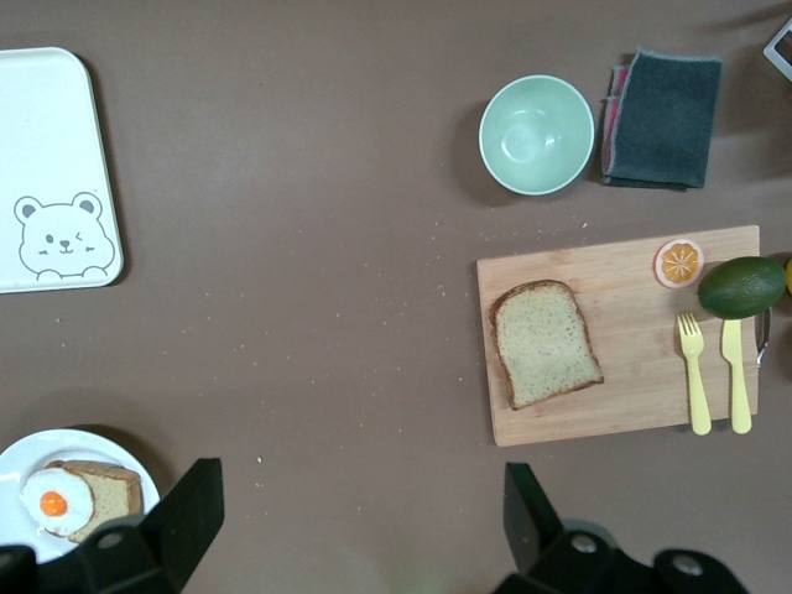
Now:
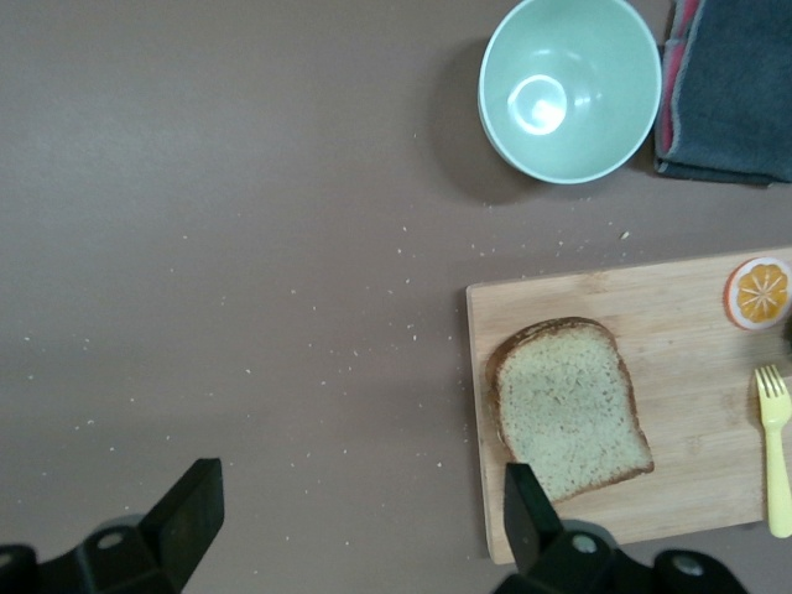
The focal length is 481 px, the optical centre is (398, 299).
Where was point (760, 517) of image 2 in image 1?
[687, 421]
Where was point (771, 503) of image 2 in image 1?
[693, 409]
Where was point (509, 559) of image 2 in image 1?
[507, 443]
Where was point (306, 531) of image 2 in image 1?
[373, 420]
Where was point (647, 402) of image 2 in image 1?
[601, 338]
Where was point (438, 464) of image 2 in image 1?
[460, 378]
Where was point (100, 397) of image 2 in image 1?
[248, 331]
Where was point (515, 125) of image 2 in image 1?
[504, 157]
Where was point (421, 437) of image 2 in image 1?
[448, 360]
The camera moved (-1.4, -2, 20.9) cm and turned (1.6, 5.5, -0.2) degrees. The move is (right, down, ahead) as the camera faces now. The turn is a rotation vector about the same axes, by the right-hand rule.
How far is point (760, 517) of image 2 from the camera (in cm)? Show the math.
Same point in image 1: (687, 421)
Lens distortion: small
Corrected for the turn = (687, 421) rotated by (-1.6, -5.5, 0.2) degrees = (629, 430)
Parallax in x = 629 − 760 = -131 px
Pixels from centre = 629 − 398 = 231 px
Depth = (focal length × move right − pixels from centre × move ahead) ÷ parallax = (481 × (-1.4) − 231 × 20.9) ÷ (-131) = (-673.4 − 4827.9) ÷ (-131) = -5501.3 ÷ (-131) = 42.0 cm
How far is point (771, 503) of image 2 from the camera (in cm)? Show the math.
Same point in image 1: (693, 409)
Lens distortion: small
Corrected for the turn = (693, 409) rotated by (-1.6, -5.5, 0.2) degrees = (634, 418)
Parallax in x = 634 − 771 = -137 px
Pixels from centre = 634 − 398 = 236 px
Depth = (focal length × move right − pixels from centre × move ahead) ÷ parallax = (481 × (-1.4) − 236 × 20.9) ÷ (-137) = (-673.4 − 4932.4) ÷ (-137) = -5605.8 ÷ (-137) = 40.9 cm
